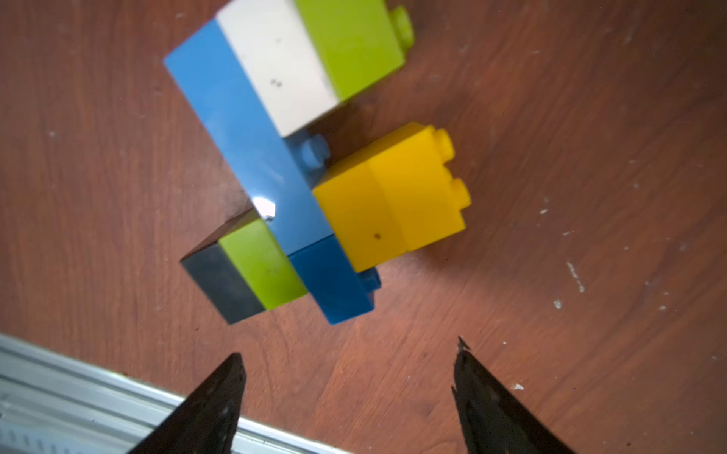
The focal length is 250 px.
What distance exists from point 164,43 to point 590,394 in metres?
0.258

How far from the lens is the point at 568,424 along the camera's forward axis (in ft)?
0.501

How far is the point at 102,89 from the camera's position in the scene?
102 mm

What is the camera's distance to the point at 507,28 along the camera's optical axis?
0.085 m

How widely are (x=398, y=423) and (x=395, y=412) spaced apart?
1.1 centimetres

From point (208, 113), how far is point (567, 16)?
0.117 meters

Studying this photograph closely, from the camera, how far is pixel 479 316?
128 millimetres

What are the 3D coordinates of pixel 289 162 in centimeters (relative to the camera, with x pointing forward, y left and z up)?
(7.6, 2.0, 1.7)

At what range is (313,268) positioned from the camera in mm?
86

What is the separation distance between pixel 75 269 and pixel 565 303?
25.5cm

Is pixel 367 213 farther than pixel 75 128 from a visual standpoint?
No

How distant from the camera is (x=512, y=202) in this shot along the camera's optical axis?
0.349ft

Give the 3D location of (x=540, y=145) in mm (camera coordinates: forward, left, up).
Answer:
(98, -71, 28)

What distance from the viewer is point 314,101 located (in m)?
0.070

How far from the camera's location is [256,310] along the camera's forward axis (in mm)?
96

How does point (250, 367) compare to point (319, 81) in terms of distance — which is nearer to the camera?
point (319, 81)

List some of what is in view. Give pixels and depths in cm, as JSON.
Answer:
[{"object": "long blue brick", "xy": [244, 148], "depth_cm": 7.6}, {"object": "white brick", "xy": [284, 66], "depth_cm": 6.8}, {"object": "small blue brick", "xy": [334, 278], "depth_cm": 8.7}, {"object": "black brick", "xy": [220, 282], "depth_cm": 9.3}, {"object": "green brick", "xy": [350, 42], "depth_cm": 6.4}]

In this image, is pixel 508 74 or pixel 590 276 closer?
pixel 508 74
